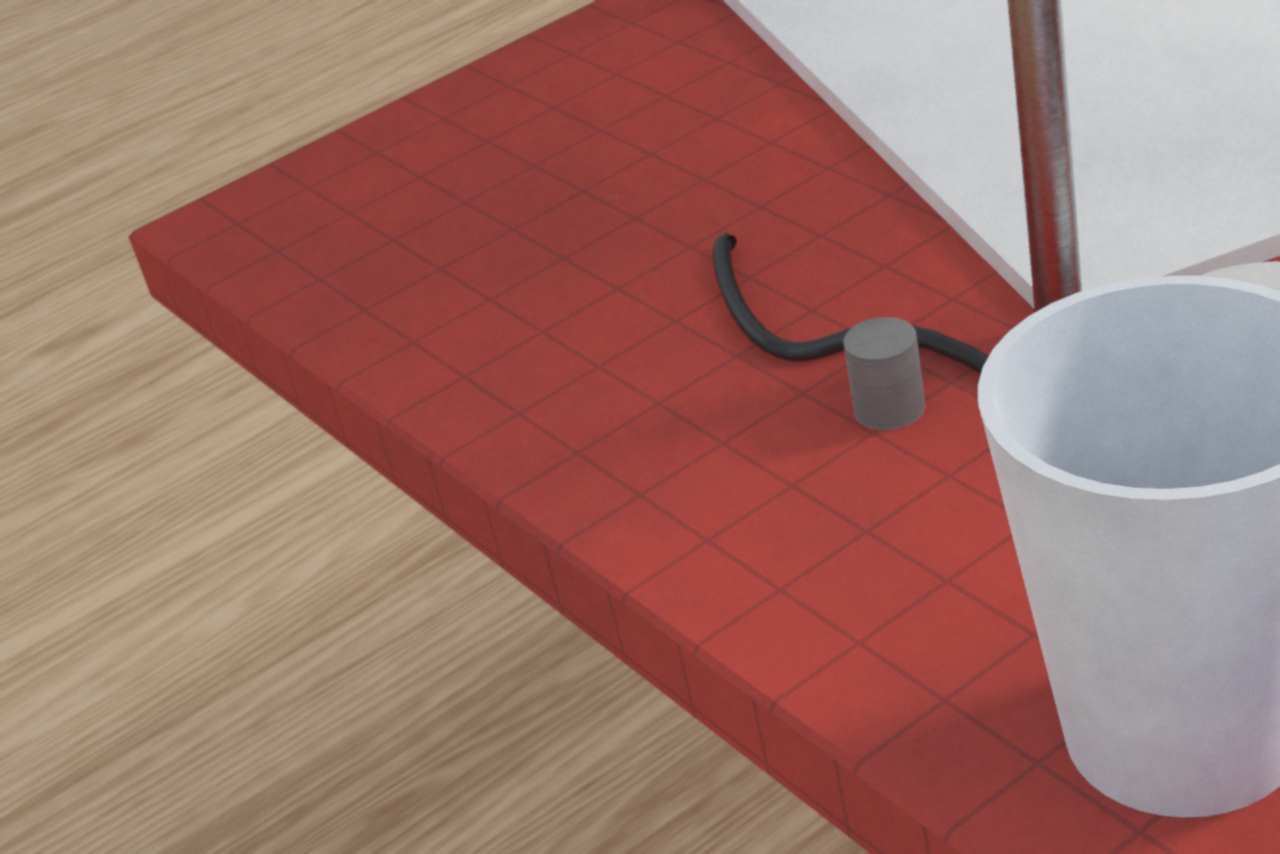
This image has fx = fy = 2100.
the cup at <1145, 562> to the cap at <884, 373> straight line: 17.4 cm
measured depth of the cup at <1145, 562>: 39.6 cm
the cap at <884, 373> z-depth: 56.3 cm
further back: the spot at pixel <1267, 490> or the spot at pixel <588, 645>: the spot at pixel <588, 645>
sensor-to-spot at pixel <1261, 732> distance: 43.2 cm
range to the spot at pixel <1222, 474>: 45.5 cm
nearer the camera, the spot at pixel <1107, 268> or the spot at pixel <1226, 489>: the spot at pixel <1226, 489>
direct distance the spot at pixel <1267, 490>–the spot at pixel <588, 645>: 112.0 cm
